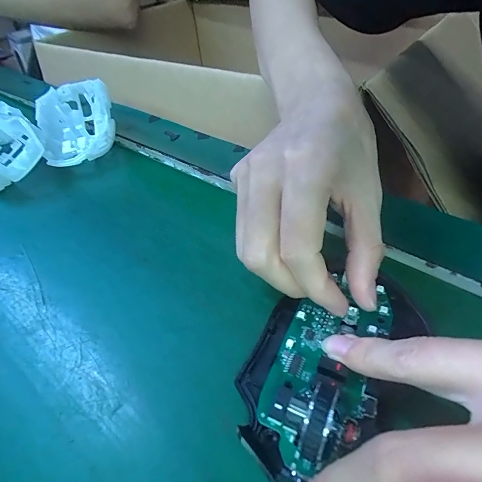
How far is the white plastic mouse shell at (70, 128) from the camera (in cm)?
31.6
